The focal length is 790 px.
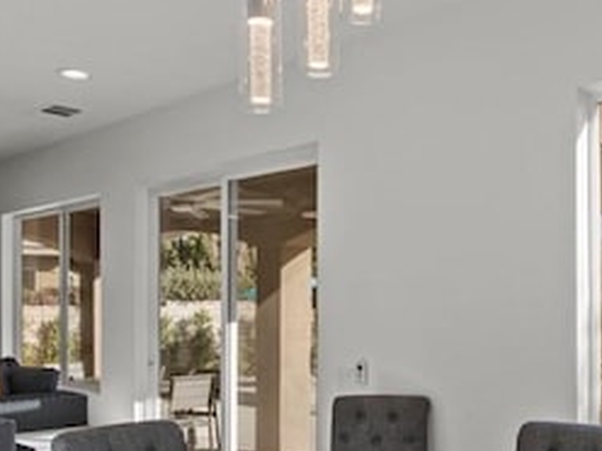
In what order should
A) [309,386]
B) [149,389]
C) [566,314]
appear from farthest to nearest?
[149,389], [309,386], [566,314]

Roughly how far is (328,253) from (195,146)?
1.48 metres

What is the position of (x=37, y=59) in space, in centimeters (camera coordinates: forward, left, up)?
(446, 138, 86)

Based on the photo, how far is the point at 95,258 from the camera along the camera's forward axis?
247 inches

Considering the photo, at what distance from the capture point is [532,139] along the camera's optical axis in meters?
3.12

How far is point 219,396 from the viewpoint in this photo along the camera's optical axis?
4.98 metres

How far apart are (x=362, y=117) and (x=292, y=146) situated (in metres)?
0.59

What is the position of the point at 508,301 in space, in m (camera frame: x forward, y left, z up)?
(3.13, -0.85, -0.31)

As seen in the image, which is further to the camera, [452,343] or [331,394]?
[331,394]

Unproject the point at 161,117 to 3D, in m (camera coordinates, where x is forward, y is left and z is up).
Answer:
(5.45, 0.90, 0.70)

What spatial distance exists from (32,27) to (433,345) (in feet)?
7.90

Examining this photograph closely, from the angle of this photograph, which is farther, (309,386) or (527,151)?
(309,386)

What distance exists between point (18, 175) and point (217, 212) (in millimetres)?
2795

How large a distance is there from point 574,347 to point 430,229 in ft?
2.87

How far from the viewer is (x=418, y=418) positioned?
3334 mm

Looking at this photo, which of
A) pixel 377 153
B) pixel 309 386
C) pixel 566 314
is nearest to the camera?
pixel 566 314

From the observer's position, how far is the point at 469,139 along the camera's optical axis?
336 cm

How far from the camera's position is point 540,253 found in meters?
3.05

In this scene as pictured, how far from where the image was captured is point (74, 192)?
6.38m

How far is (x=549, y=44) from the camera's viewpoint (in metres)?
3.10

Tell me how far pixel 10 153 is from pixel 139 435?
16.6ft

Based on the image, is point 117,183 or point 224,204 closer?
point 224,204

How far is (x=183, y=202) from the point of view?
5483 mm
